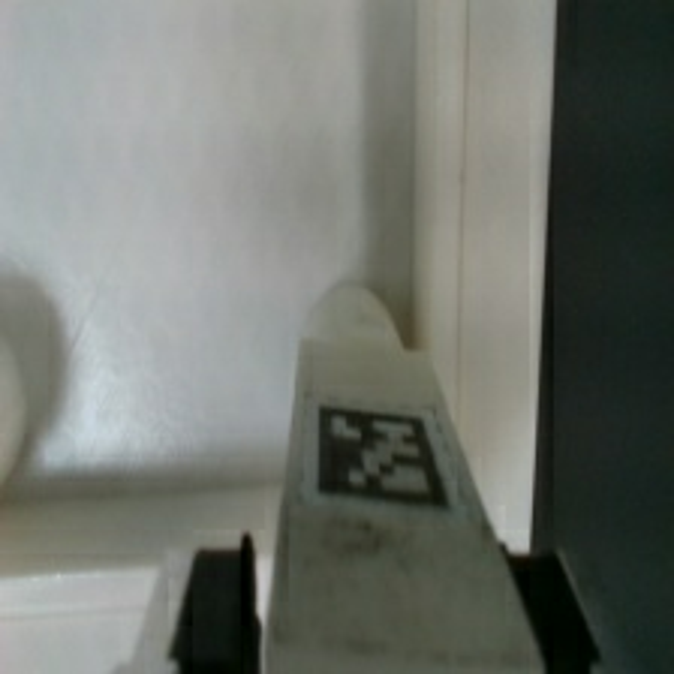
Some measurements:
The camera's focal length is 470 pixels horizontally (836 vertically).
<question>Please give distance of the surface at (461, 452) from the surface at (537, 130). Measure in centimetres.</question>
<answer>Somewhere around 5.6 cm.</answer>
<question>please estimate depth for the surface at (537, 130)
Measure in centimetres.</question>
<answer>It's 11.2 cm away.</answer>
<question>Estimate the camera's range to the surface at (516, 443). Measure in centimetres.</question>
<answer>It's 12.3 cm away.</answer>
